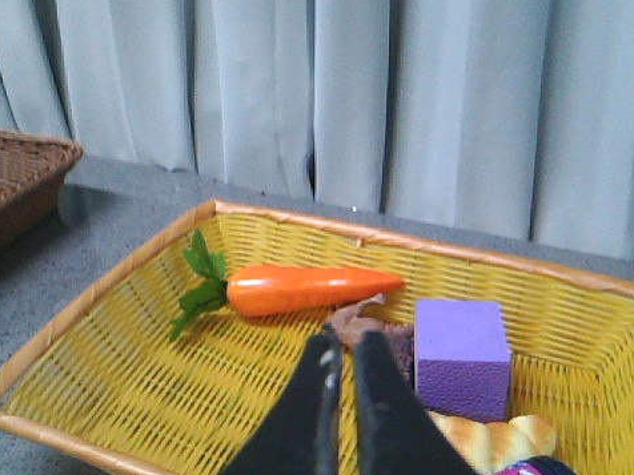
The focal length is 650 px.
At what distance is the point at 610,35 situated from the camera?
0.568 meters

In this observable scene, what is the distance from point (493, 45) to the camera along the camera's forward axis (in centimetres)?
58.9

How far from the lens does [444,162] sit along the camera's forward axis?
2.205 feet

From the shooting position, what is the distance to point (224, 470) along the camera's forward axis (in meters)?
0.075

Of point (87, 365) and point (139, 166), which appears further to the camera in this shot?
point (139, 166)

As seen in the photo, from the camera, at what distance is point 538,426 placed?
0.400 metres

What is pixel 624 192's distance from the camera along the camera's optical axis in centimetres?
61.8

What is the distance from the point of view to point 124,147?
831mm

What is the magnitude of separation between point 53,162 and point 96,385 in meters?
0.291

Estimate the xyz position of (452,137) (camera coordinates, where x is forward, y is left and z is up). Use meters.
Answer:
(0.651, -0.137, 0.101)

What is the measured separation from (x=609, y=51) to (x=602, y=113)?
5.8 cm

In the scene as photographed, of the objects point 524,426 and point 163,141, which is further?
point 163,141

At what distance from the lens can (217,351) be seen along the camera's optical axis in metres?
0.505

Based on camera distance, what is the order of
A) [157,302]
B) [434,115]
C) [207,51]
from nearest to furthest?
1. [157,302]
2. [434,115]
3. [207,51]

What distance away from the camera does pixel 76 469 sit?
16.55 inches

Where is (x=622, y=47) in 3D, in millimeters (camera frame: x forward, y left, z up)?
(565, -271, 169)

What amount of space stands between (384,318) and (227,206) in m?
0.175

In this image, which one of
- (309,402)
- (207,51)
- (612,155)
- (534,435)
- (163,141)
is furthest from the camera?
(163,141)

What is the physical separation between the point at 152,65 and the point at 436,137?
337mm

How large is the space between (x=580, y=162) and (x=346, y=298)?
0.946 feet

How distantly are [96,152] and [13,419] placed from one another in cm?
54.8

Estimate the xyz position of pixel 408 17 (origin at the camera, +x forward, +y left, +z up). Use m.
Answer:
(0.637, -0.091, 0.219)
